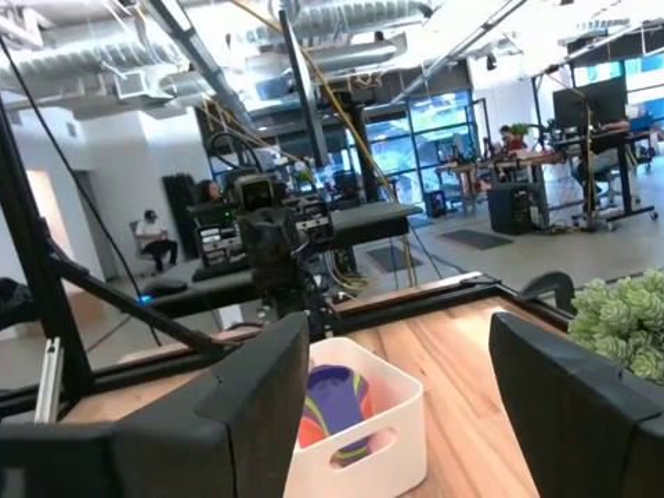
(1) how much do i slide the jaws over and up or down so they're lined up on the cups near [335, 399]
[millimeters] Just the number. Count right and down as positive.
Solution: -38, +210
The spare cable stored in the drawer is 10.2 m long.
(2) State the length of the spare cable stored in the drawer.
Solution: The spare cable is 10.2 m long.
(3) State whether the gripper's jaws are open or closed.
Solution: The gripper's jaws are open.
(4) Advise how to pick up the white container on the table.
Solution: Grip it by a side wall or the handle cutout and keep it level so its contents don't spill.
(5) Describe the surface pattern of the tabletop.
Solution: Light wood grain in planks
